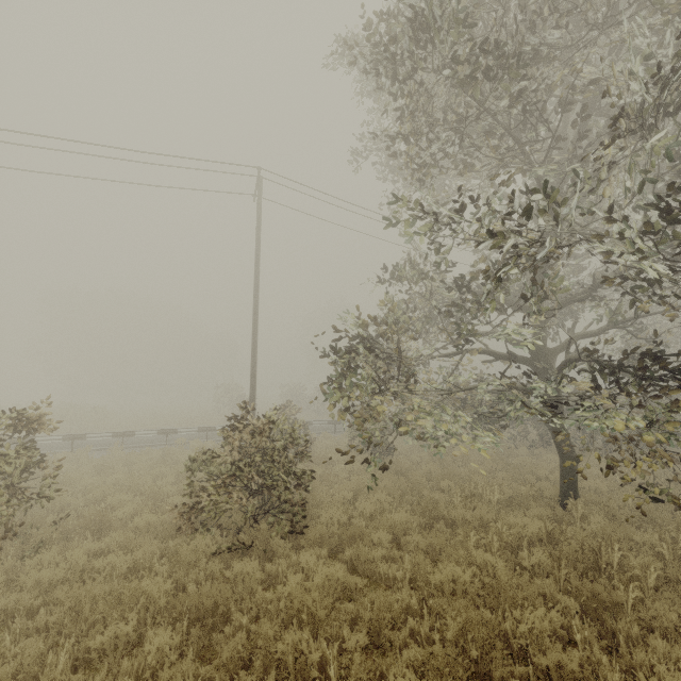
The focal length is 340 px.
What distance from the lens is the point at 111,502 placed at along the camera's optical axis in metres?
9.09

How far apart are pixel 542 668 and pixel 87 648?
17.9 ft

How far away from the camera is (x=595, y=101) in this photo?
24.9 feet

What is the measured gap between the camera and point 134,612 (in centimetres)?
465

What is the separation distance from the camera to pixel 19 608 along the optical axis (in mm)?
4988

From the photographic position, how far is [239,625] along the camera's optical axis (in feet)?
15.8

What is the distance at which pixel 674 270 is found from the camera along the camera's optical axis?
434cm

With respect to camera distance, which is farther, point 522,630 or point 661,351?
point 661,351

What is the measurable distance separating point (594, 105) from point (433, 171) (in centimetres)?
572

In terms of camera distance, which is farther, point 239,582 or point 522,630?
point 239,582

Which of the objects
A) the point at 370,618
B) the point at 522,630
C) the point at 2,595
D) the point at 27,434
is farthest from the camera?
the point at 27,434

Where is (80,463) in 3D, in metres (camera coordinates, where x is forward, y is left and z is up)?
(13.52, 10.33, -4.88)

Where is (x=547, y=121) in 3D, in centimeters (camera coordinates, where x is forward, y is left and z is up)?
(589, -358, 378)

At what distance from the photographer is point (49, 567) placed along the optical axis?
5.86 meters

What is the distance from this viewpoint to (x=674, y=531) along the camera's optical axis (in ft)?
21.8

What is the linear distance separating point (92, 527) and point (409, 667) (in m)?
7.38

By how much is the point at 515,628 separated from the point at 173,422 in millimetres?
27439

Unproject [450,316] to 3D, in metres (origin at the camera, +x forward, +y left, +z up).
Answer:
(8.02, -2.59, 0.56)

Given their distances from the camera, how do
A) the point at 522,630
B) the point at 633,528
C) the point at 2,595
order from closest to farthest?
the point at 522,630
the point at 2,595
the point at 633,528

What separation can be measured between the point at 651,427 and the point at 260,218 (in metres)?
14.1

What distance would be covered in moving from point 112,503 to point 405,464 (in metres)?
9.25

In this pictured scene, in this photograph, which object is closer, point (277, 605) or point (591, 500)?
point (277, 605)
